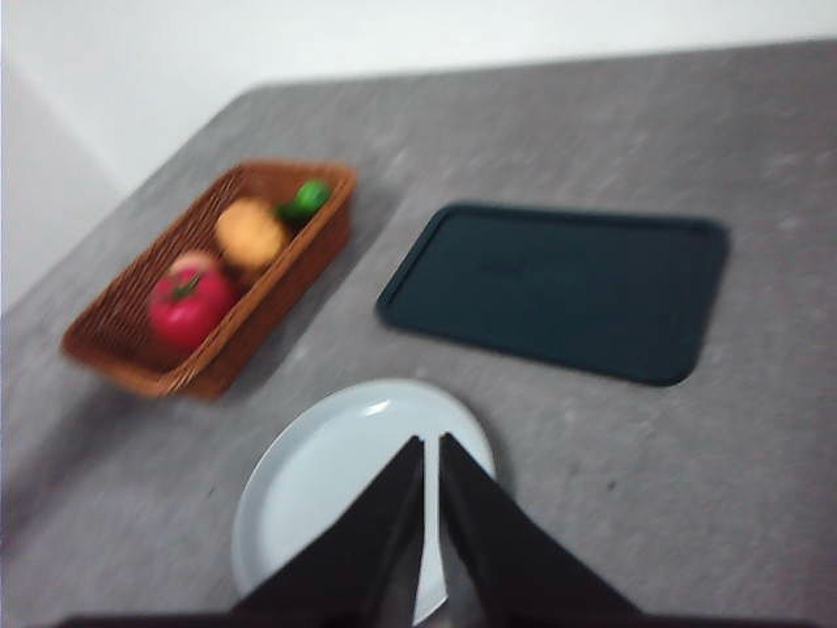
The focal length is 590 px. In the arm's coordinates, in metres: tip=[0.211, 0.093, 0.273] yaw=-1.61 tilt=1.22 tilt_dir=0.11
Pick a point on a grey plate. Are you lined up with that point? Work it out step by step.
Grey plate: pixel (326, 492)
Spot straight below the gripper: below the picture
Offset right in the picture: about -0.166 m
Offset up in the picture: about 0.150 m
Picture right, in the arm's axes = (cos(yaw), sin(yaw)) = (cos(-1.61), sin(-1.61)) = (-0.039, -0.999)
Picture up, in the arm's axes = (-sin(yaw), cos(yaw)) = (0.999, -0.039)
Move = offset right * picture right + offset up * picture up = -0.166 * (-0.039, -0.999) + 0.150 * (0.999, -0.039) = (0.156, 0.160) m
New position = tip + move = (0.211, 0.093) + (0.156, 0.160) = (0.367, 0.253) m
Distance to move = sqrt(0.156^2 + 0.160^2) = 0.223 m
Lined up (within 0.02 m)? 0.223 >= 0.02, so no
